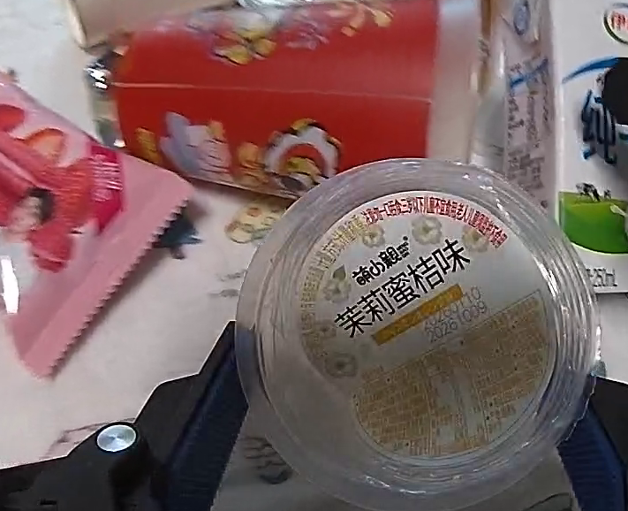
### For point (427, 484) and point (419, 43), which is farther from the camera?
Point (419, 43).

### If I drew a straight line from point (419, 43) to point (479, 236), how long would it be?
69 mm.

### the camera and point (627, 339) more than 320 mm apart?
No.

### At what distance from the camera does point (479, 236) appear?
97 mm.

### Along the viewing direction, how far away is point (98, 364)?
159 mm.

